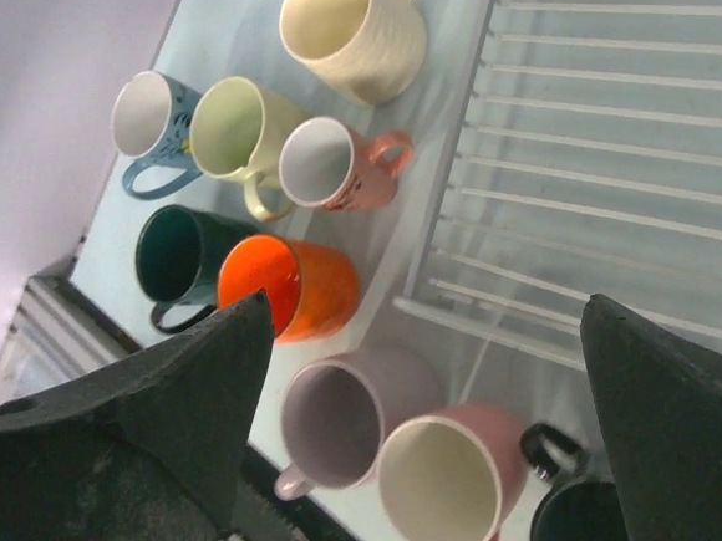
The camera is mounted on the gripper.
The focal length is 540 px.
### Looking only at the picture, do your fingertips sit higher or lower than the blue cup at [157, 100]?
In the picture, the fingertips appear lower than the blue cup at [157, 100].

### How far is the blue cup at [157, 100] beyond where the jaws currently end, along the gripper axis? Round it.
About 0.32 m.

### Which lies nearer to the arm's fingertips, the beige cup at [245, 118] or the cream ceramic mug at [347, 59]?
closer: the cream ceramic mug

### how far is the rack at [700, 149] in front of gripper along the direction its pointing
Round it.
That'd be 0.20 m.

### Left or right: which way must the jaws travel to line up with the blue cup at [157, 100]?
From what I can see, left.

